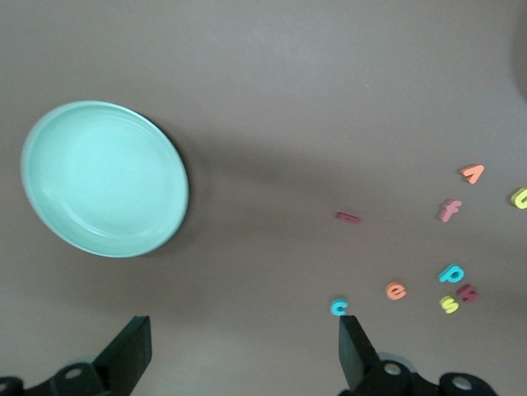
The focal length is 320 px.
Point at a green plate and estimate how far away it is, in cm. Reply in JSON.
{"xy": [104, 179], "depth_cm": 41.0}
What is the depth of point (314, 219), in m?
0.434
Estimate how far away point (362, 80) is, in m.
0.377
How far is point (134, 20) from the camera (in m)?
0.355
